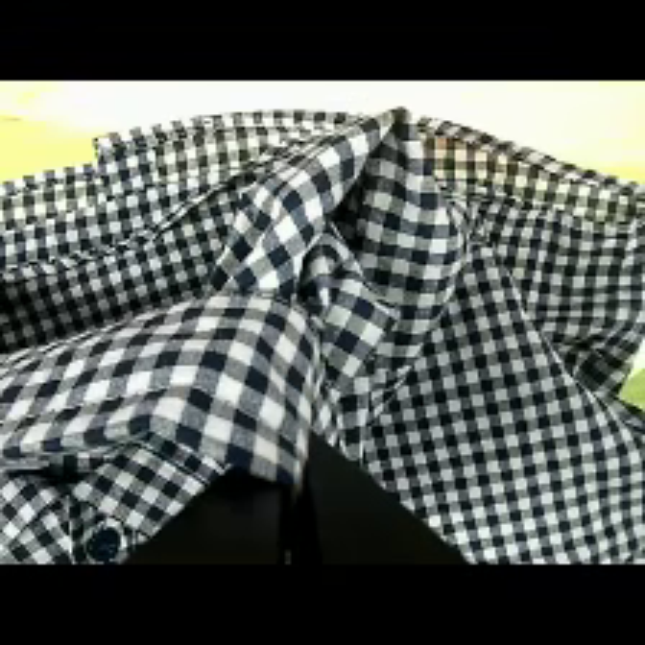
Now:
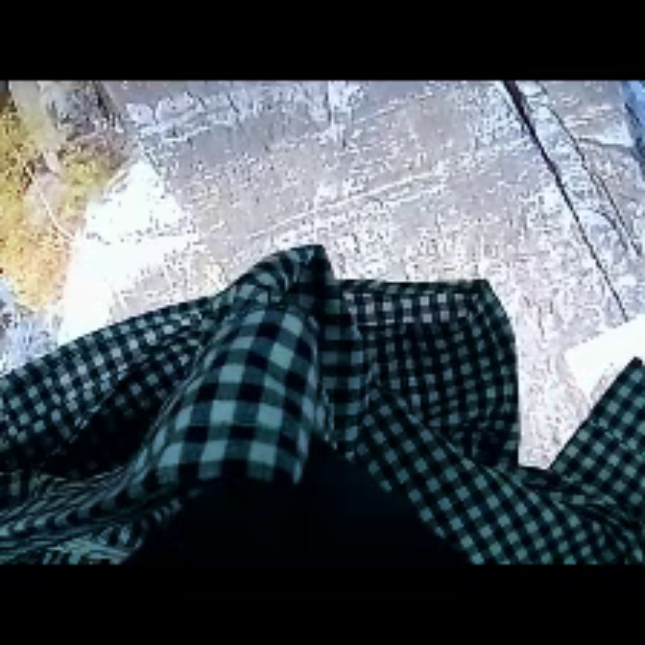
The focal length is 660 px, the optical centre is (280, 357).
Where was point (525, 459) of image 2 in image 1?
[626, 395]
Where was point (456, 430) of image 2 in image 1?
[565, 342]
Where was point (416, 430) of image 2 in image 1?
[524, 328]
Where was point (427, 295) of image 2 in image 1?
[589, 185]
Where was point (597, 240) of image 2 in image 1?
out of view
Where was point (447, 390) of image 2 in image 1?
[573, 297]
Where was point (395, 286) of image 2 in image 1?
[558, 165]
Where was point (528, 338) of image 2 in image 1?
out of view
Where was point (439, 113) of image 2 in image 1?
out of view
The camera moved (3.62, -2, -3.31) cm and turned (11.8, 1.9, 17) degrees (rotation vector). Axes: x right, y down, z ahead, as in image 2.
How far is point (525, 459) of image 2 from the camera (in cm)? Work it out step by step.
In image 1: (626, 395)
Lens distortion: small
Without the rotation = (626, 395) rotated by (-11.8, -1.9, -17) degrees = (620, 429)
Disparity in x = 620 - 525 = 95 px
Pixels from centre = 620 - 280 = 340 px
Depth = (focal length * move right - pixels from centre * move ahead) / disparity = (660 * 3.62 - 340 * (-3.31)) / 95 = (2389.2 - (-1125.4)) / 95 = 3514.6 / 95 = 37.0 cm
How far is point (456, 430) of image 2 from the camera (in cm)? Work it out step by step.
In image 1: (565, 342)
Lens distortion: small
Without the rotation = (565, 342) rotated by (-11.8, -1.9, -17) degrees = (544, 397)
Disparity in x = 544 - 456 = 88 px
Pixels from centre = 544 - 280 = 264 px
Depth = (focal length * move right - pixels from centre * move ahead) / disparity = (660 * 3.62 - 264 * (-3.31)) / 88 = (2389.2 - (-873.84)) / 88 = 3263.04 / 88 = 37.1 cm
